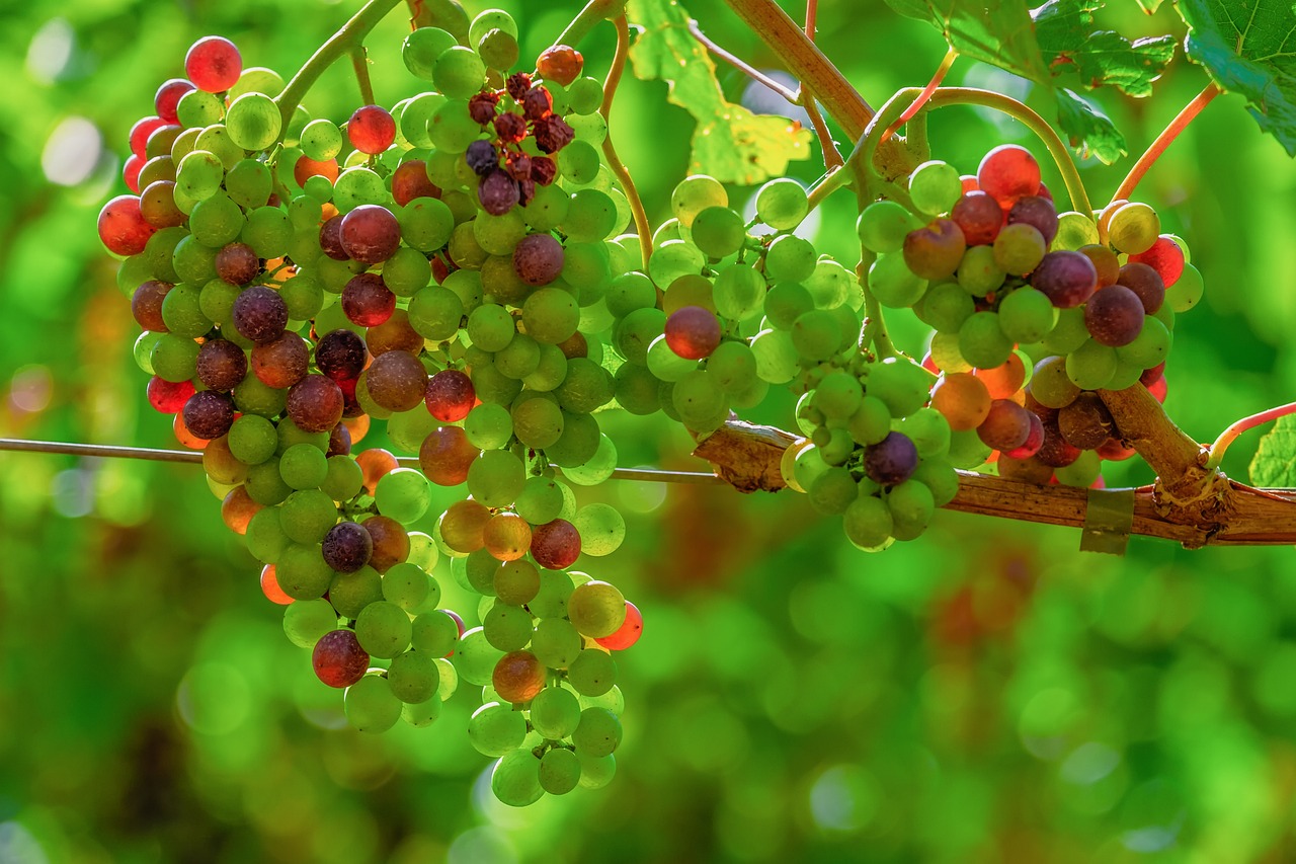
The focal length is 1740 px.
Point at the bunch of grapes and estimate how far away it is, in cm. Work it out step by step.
Position in the image: (417, 347)
Edges: (230, 43), (535, 795)
Size in pixels = sqrt((535 - 230)^2 + (795 - 43)^2) = 811 px
True size: about 20.1 cm
Depth = focal length * true size / size in pixels = 1740 * 20.1 / 811 = 43.1 cm
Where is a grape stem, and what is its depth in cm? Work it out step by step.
Position in the image: (610, 146)
Edges: (615, 18), (646, 270)
Size in pixels = sqrt((646 - 615)^2 + (270 - 18)^2) = 254 px
True size: about 6.8 cm
Depth = focal length * true size / size in pixels = 1740 * 6.8 / 254 = 46.6 cm
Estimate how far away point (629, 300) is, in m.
0.432
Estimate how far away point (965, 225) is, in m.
0.398
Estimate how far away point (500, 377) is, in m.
0.423
